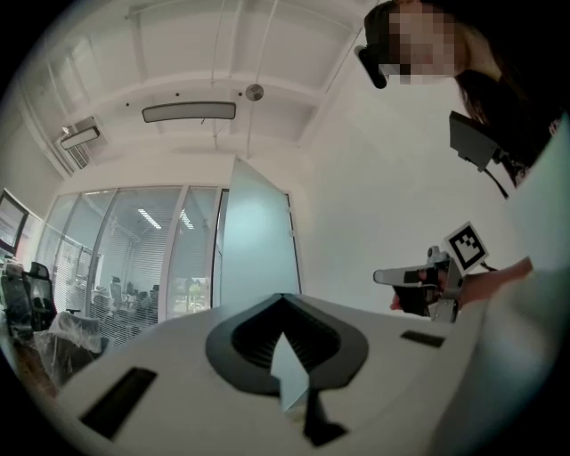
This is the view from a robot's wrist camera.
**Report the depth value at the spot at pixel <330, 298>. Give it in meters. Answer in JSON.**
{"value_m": 1.127}

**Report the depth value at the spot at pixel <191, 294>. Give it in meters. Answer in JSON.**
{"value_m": 0.994}

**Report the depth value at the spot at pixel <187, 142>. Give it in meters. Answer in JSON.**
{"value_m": 1.721}

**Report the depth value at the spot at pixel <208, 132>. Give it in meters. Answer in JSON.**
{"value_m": 1.894}

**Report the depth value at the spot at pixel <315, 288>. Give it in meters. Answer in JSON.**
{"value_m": 1.283}

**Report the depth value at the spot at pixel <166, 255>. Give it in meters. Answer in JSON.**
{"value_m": 1.046}

